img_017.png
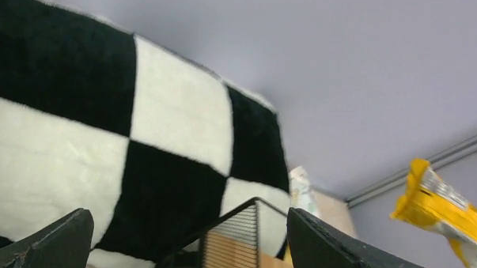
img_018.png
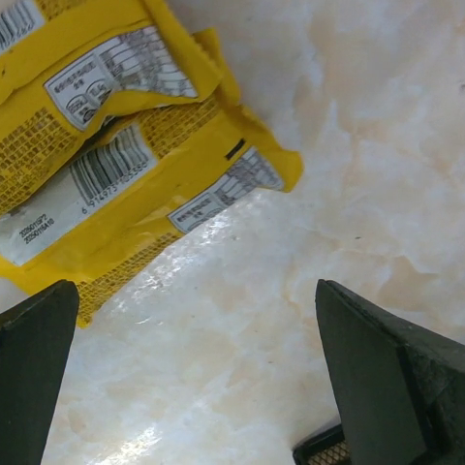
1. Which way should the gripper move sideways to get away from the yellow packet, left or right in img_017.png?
Left.
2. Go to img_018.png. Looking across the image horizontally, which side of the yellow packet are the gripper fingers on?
Right.
